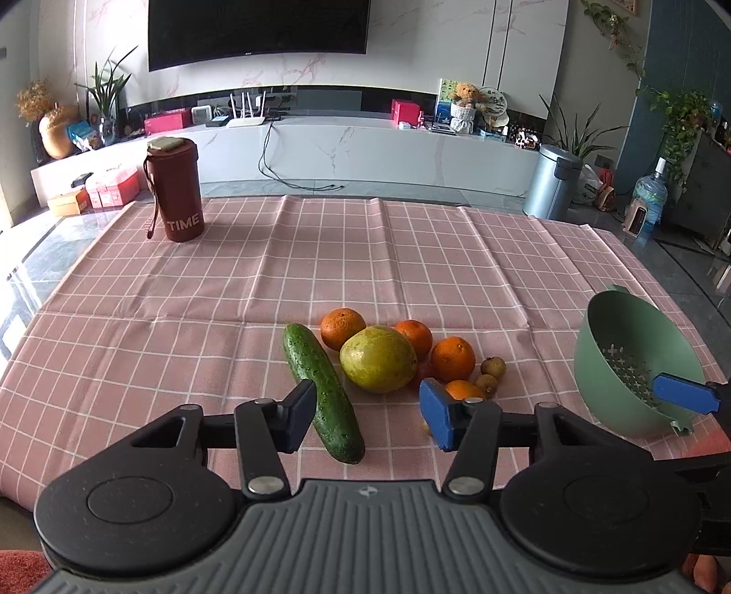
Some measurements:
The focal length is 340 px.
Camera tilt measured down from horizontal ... 41 degrees
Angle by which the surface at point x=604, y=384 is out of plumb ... 12 degrees
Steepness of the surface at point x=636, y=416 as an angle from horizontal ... 78 degrees
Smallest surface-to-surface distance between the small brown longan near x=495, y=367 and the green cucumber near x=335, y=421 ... 144 mm
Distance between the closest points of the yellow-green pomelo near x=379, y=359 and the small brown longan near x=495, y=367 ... 81 mm
